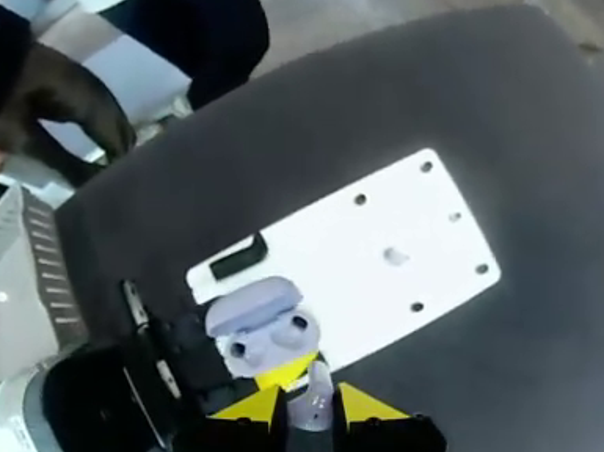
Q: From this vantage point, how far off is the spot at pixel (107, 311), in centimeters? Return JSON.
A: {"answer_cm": 34.8}
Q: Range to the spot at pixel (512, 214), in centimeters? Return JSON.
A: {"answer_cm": 31.4}
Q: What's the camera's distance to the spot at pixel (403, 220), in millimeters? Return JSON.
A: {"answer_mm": 322}
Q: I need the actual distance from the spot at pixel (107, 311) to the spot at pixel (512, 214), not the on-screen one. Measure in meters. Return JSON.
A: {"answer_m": 0.485}
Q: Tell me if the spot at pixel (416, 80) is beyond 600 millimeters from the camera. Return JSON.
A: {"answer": false}
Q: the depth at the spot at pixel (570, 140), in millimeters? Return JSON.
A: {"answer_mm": 320}
